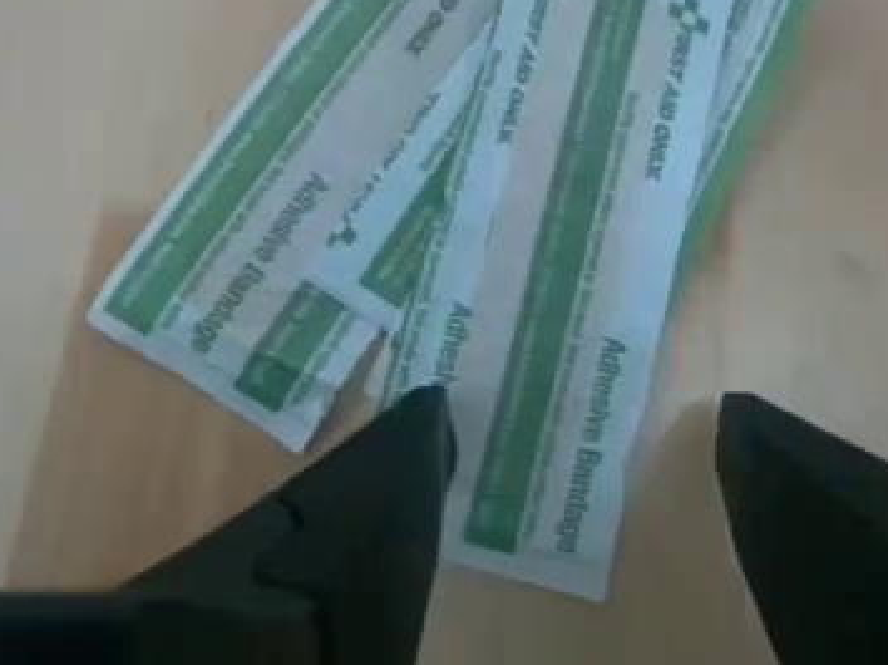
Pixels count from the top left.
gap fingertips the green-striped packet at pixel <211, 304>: 55 millimetres
